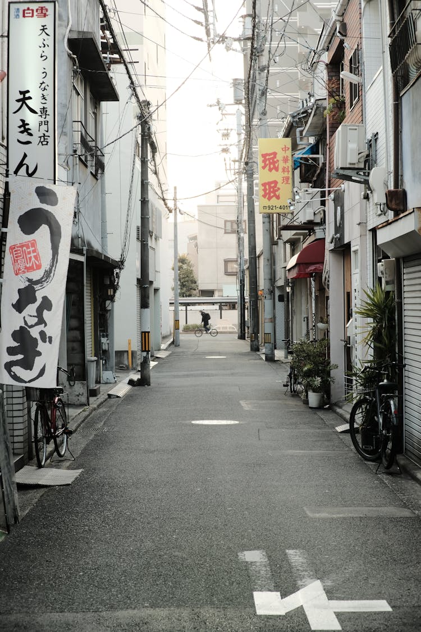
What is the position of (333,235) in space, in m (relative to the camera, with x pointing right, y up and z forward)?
(2.87, 1.87, 15.77)

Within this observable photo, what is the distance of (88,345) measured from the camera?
61.3ft

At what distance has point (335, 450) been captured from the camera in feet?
35.1

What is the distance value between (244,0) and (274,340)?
15.6 m

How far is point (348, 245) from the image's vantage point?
48.9ft

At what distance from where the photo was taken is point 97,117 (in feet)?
70.6

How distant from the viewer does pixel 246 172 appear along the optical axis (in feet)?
113

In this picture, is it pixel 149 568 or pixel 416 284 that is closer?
pixel 149 568

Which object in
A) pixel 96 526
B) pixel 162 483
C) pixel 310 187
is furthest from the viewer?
pixel 310 187

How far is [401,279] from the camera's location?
394 inches

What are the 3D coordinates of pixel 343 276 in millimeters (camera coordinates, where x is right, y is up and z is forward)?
(3116, 935, 15906)

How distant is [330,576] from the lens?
17.4 feet

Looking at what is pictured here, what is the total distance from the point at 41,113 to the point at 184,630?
8519 millimetres

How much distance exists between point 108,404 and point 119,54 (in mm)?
8621

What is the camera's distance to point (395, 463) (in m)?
9.39

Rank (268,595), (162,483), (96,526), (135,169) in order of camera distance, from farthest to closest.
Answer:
(135,169) → (162,483) → (96,526) → (268,595)

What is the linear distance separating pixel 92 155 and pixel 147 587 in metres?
16.9

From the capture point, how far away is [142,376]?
819 inches

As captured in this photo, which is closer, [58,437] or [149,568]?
[149,568]

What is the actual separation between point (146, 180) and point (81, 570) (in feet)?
56.7

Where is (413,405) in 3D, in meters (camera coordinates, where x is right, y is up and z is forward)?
(2.87, -1.26, 9.55)

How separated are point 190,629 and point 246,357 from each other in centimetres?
2776

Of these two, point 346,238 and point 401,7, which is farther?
point 346,238
